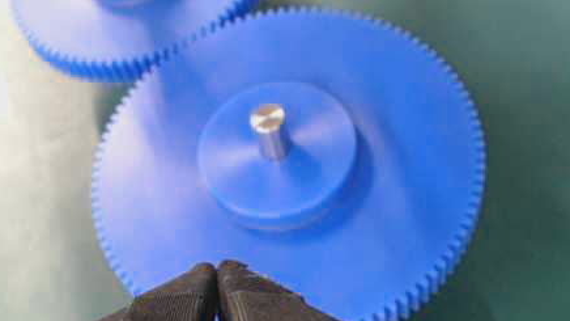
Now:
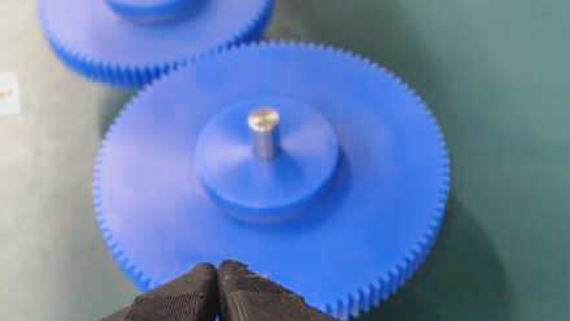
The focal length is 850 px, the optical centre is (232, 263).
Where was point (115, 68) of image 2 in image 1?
[101, 65]
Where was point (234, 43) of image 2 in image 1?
[228, 18]
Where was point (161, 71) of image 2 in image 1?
[151, 62]
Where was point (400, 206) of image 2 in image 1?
[431, 196]
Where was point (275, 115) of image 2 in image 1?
[280, 112]
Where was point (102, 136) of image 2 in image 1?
[100, 135]
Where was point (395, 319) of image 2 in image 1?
[437, 311]
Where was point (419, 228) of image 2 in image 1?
[454, 220]
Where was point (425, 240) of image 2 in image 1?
[463, 234]
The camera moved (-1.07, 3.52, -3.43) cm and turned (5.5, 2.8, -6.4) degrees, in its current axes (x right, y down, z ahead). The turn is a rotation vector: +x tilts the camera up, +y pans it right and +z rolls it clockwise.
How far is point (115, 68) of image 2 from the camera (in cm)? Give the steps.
Match in image 1: (101, 65)
Lens distortion: small
Without the rotation = (101, 65) rotated by (-5.5, -2.8, 6.4) degrees = (79, 133)
Parallax in y = 133 - 68 = 65 px
Pixels from centre = 133 - 263 = -130 px
Depth = (focal length · move down - pixels from centre · move ahead) / parallax = (850 · 3.52 - (-130) · (-3.43)) / 65 = (2992 - 445.9) / 65 = 2546.1 / 65 = 39.2 cm
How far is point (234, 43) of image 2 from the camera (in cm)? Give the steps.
Match in image 1: (228, 18)
Lens distortion: small
Without the rotation = (228, 18) rotated by (-5.5, -2.8, 6.4) degrees = (209, 103)
Parallax in y = 103 - 43 = 60 px
Pixels from centre = 103 - 263 = -160 px
Depth = (focal length · move down - pixels from centre · move ahead) / parallax = (850 · 3.52 - (-160) · (-3.43)) / 60 = (2992 - 548.8) / 60 = 2443.2 / 60 = 40.7 cm
